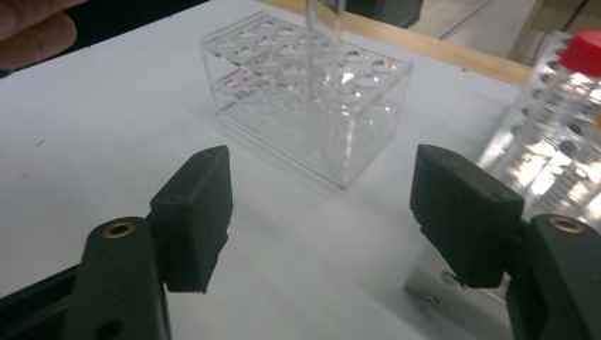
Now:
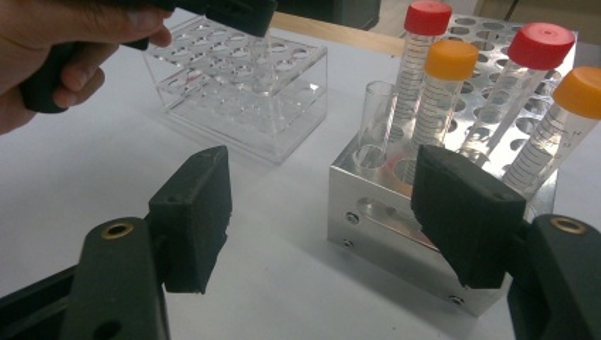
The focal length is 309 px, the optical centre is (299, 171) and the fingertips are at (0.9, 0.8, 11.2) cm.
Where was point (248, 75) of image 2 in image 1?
[319, 86]
